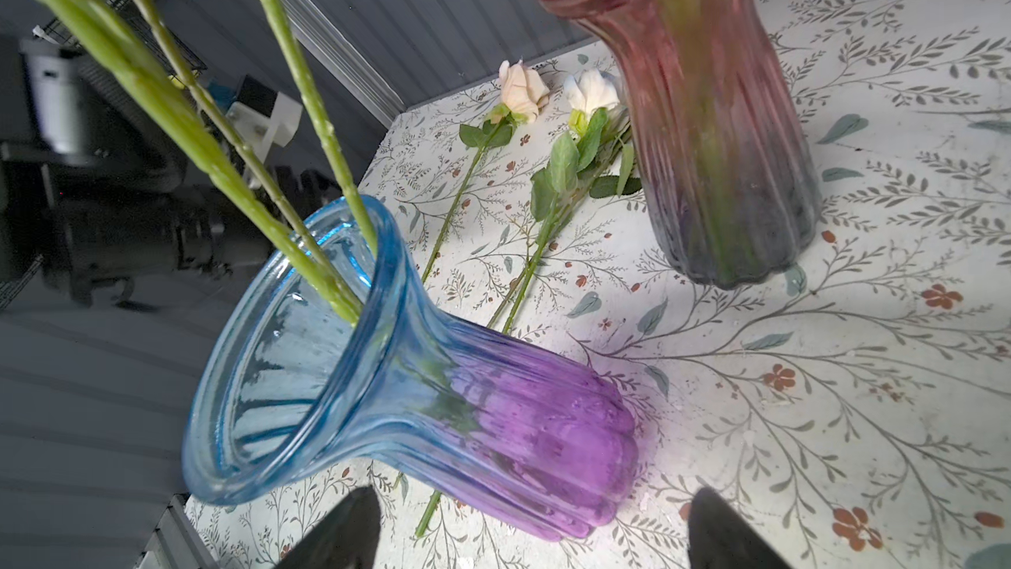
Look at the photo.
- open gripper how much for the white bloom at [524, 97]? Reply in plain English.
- Looks like 7.4 cm.
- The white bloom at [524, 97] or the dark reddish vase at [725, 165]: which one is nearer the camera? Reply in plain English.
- The dark reddish vase is the nearer one.
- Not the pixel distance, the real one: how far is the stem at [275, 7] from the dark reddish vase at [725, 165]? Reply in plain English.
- Roughly 19.1 cm.
